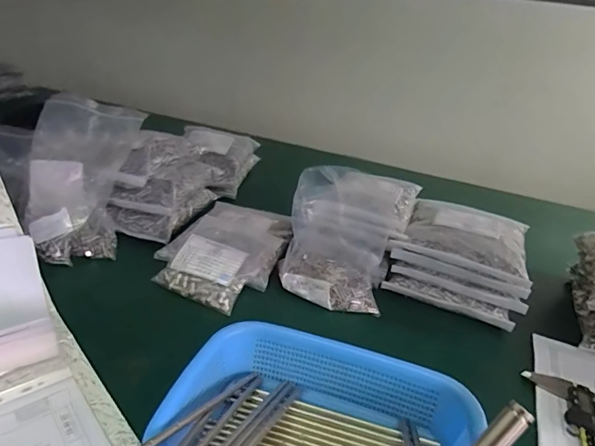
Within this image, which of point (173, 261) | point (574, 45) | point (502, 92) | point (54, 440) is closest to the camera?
point (54, 440)

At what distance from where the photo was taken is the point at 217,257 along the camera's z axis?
0.662 metres

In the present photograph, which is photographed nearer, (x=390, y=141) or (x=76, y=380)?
(x=76, y=380)

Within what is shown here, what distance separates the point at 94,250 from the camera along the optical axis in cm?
69.1

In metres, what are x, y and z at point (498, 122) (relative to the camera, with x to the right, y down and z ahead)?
(0.815, -0.406, 1.790)

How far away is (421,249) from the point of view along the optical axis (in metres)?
0.645

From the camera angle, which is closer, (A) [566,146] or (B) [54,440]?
(B) [54,440]

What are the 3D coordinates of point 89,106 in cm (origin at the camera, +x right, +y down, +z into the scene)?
(-33.9, -18.9, 71.9)

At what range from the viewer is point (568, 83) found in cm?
161.5

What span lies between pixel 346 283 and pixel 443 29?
55.64 inches

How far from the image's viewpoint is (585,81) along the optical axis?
5.207 ft

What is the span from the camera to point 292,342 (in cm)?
49.9

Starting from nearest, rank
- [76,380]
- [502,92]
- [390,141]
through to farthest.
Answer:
[76,380], [502,92], [390,141]

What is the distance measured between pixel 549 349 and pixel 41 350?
64.4 cm

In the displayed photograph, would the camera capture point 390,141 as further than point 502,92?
Yes

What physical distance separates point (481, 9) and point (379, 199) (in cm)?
130.7

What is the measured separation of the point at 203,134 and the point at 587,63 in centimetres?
142.6

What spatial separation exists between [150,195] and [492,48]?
58.53 inches

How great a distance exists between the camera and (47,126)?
0.720 m

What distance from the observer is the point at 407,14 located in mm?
1672

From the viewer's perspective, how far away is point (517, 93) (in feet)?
5.601

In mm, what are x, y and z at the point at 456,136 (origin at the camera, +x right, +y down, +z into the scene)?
(679, -370, 1887)

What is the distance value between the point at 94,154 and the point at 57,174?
0.068 m
